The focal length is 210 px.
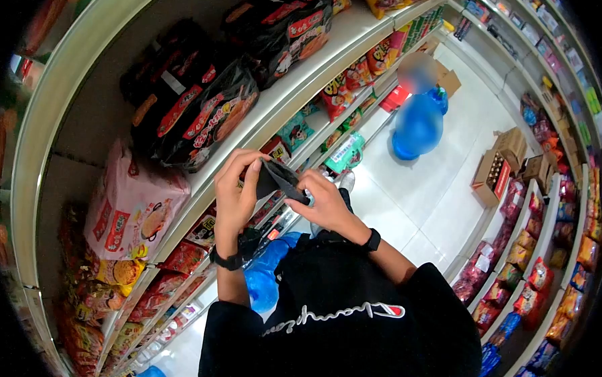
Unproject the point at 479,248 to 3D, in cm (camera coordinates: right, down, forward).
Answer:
(115.8, 40.2, 91.8)

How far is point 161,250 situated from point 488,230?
166.9 cm

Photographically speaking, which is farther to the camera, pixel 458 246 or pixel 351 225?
pixel 458 246

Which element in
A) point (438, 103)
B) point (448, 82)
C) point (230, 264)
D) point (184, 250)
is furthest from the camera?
point (448, 82)

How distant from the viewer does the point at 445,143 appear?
123.5cm

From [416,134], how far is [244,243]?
1.16m

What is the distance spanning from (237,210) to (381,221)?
1.20 metres

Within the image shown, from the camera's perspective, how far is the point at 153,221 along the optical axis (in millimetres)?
294

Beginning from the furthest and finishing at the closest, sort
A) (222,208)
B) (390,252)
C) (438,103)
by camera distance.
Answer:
1. (438,103)
2. (390,252)
3. (222,208)

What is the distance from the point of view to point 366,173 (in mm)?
1398

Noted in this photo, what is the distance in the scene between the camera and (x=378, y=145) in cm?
134.4

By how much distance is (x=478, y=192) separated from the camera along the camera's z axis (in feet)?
3.50

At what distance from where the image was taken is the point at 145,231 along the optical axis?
0.29 metres

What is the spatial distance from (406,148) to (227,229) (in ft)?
3.97

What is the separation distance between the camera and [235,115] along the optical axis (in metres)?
0.34

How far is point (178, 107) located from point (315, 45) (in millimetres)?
291

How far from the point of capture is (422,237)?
119.5 cm

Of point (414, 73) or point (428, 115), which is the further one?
point (414, 73)

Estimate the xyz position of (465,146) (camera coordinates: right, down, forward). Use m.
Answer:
(1.290, -0.313, 1.203)

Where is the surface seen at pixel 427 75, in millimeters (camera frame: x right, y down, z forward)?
(915, -803, 1108)

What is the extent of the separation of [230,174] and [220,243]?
4.83 inches

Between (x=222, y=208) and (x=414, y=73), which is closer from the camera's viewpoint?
(x=222, y=208)

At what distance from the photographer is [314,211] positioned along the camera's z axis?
1.219 feet
